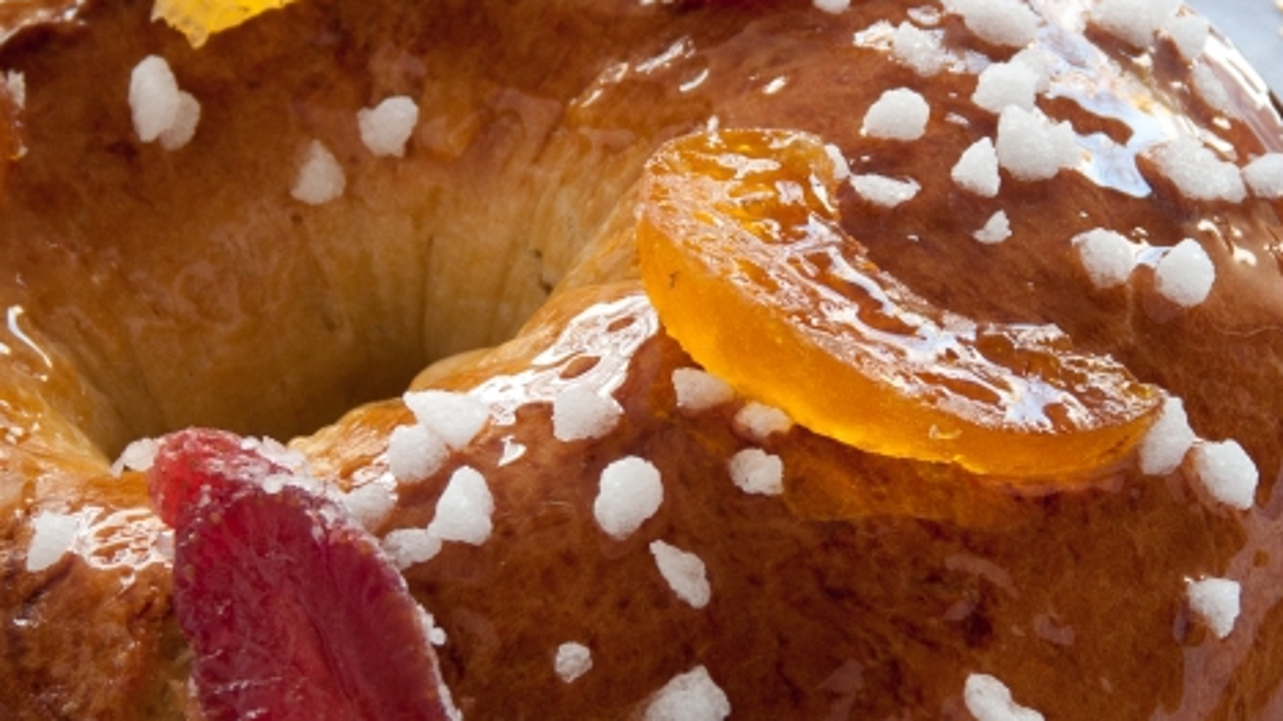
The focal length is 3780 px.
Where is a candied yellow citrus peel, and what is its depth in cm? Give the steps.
Pixel: (859, 322)
Endpoints: (640, 196), (1106, 464)
Size in the image = √((1106 - 640)² + (464 - 196)²) = 538 px
Real size ≈ 5.9 cm
Distance from the camera = focal length × real size / size in the image = 3780 × 5.9 / 538 = 41.5 cm
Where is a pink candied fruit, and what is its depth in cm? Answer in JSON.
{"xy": [305, 642], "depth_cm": 39.7}
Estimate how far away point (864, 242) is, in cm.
42.9
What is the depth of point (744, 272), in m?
0.413
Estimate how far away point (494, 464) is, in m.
0.416
